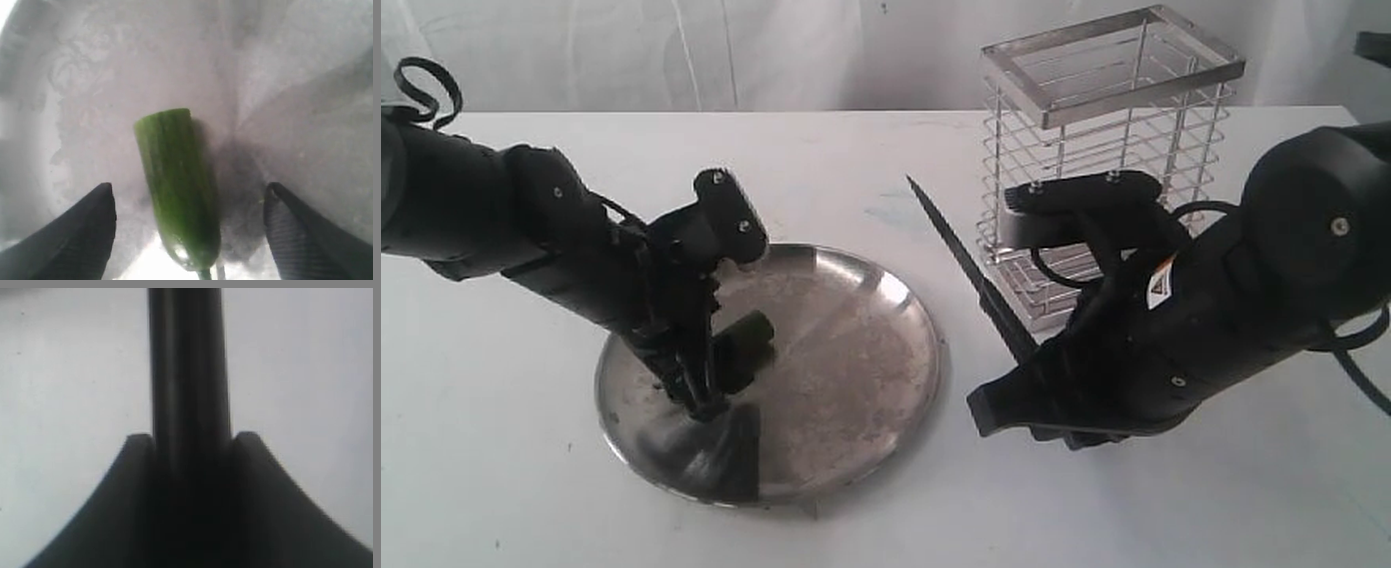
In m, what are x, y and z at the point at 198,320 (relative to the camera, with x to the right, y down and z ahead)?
(0.003, -0.022, 0.110)

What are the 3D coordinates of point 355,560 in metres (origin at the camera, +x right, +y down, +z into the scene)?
(0.022, 0.017, 0.074)

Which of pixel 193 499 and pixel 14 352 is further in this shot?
pixel 14 352

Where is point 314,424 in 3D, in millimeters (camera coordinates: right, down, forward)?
(51, -1, 221)

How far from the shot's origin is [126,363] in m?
0.234

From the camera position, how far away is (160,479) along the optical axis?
0.366 ft

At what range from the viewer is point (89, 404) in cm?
23.7

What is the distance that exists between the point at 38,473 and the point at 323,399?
124 mm

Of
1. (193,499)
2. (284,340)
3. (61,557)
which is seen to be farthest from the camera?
(284,340)

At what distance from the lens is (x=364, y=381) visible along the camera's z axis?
21.8cm

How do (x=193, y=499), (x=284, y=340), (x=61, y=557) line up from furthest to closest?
(x=284, y=340) > (x=193, y=499) > (x=61, y=557)

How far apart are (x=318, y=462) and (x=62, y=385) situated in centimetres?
11.3

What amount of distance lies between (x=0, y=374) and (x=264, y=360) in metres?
0.116

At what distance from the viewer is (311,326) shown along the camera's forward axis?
22.0 centimetres

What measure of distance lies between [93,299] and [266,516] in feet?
0.564

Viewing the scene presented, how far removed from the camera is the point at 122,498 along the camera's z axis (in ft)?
0.312

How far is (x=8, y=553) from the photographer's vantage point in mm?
242

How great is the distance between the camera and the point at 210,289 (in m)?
0.111

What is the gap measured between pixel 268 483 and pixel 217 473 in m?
0.015

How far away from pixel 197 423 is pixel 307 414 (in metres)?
0.121

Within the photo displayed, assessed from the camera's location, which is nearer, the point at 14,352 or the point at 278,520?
the point at 278,520

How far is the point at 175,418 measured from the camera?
11.0cm

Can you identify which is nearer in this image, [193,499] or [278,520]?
[278,520]
